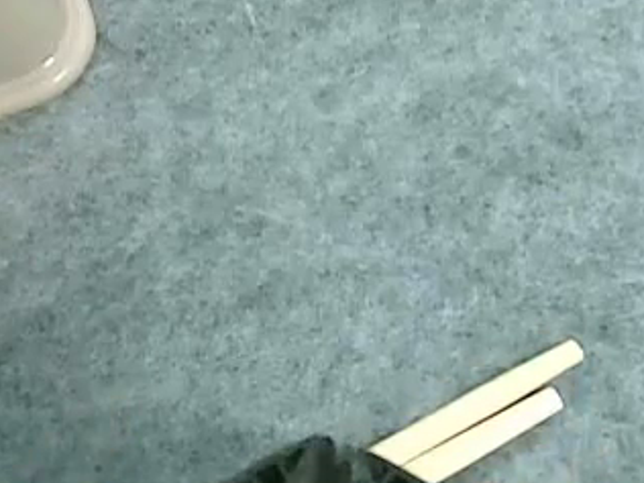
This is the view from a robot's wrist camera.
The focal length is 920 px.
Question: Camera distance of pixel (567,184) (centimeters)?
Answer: 18.8cm

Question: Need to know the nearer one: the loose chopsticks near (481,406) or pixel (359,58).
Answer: the loose chopsticks near (481,406)

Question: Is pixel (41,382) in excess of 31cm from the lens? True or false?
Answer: false

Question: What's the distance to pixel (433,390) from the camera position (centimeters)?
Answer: 17.3cm

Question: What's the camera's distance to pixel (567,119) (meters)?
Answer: 0.195m

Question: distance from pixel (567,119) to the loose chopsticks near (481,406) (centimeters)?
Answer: 6.7cm

